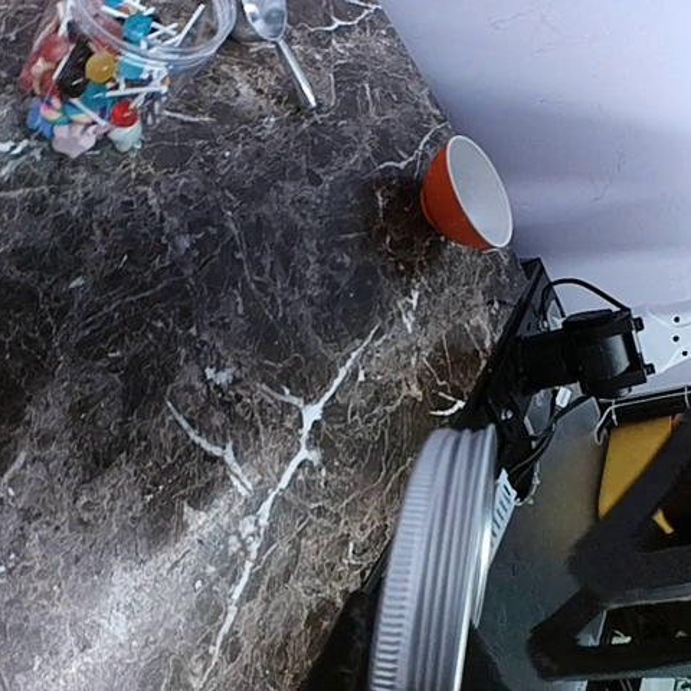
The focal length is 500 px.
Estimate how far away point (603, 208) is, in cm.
62.0
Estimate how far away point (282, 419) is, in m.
0.293
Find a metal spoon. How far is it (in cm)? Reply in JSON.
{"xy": [252, 29], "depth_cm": 29.5}
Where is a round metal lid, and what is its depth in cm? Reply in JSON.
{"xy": [431, 598], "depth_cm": 6.0}
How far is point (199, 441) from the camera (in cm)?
24.7
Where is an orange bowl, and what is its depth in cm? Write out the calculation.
Position in the image: (454, 209)
Edge pixels: (439, 151), (487, 247)
Size in pixels = sqrt((487 - 439)^2 + (247 - 151)^2) = 107 px
True size: about 9.8 cm
Distance = focal length * true size / size in pixels = 500 * 9.8 / 107 = 45.8 cm
